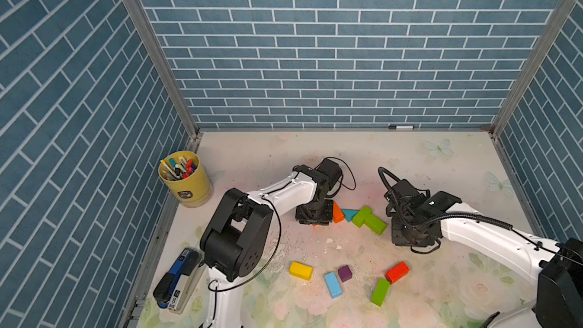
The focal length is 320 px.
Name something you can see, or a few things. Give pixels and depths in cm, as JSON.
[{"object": "yellow block", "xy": [303, 271], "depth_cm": 87.1}, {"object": "blue black stapler", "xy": [173, 291], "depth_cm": 81.3}, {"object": "yellow pen cup", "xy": [182, 172], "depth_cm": 98.2}, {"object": "purple cube block", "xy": [345, 274], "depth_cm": 86.5}]
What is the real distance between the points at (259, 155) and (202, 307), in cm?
51.8
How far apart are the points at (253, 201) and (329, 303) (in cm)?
43.0
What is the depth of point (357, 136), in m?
1.22
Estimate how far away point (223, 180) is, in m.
1.08
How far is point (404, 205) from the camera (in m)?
0.67
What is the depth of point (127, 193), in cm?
87.1
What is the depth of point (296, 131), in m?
1.27
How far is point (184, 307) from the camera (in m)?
0.82
